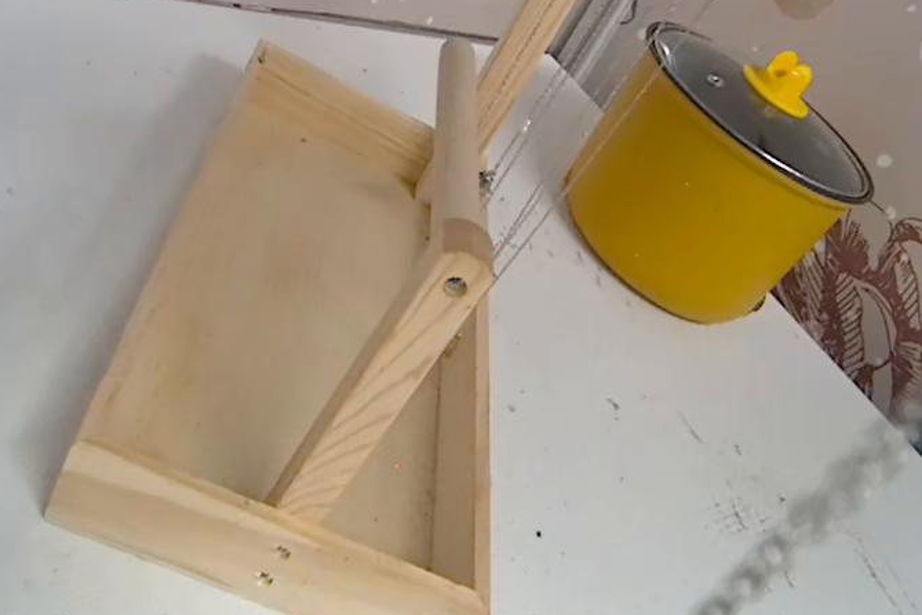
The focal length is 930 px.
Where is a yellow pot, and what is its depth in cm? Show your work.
Position in the image: (710, 178)
Edge pixels: (626, 85), (798, 260)
Apparent span = sqrt((798 - 626)**2 + (260 - 85)**2) = 245 px
Physical span ~ 14.8 cm
Distance = focal length * physical span / apparent span = 930 * 14.8 / 245 = 56.2 cm
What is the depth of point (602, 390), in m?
0.517
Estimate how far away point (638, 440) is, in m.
0.500
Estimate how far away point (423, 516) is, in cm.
38.4
